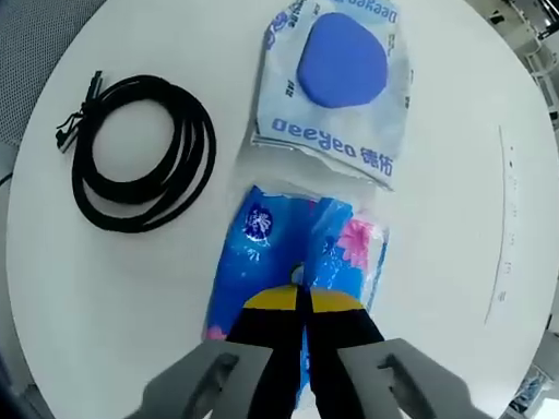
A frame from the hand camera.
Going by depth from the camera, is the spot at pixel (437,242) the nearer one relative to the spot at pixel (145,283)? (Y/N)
N.
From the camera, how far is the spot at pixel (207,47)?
Its depth is about 146 mm.
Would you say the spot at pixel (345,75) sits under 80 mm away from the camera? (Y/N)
N.
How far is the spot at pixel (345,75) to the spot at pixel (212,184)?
Somewhere around 127 mm.
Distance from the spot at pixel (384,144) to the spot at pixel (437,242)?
About 105 mm apart.
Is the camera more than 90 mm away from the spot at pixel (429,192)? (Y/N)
Y.
